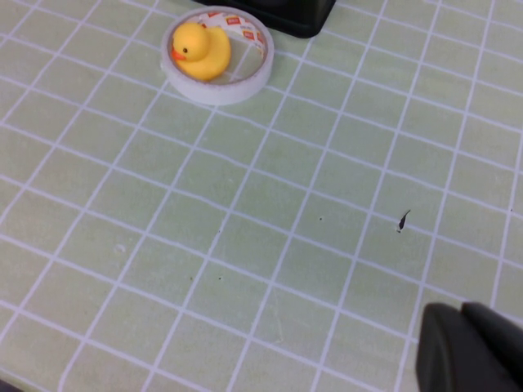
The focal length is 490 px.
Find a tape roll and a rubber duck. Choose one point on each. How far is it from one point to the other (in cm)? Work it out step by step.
Tape roll: pixel (246, 77), depth ≈ 40.0 cm
Rubber duck: pixel (200, 49), depth ≈ 39.0 cm
Offset across the image ≈ 4.1 cm
Depth offset = 40.0 − 39.0 = 1.0 cm
Straight-line distance = √(offset across the image² + depth offset²) = √(4.1² + 1.0²) = 4.2 cm
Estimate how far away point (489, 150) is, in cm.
40.8
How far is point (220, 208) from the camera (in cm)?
36.5
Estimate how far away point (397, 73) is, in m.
0.44
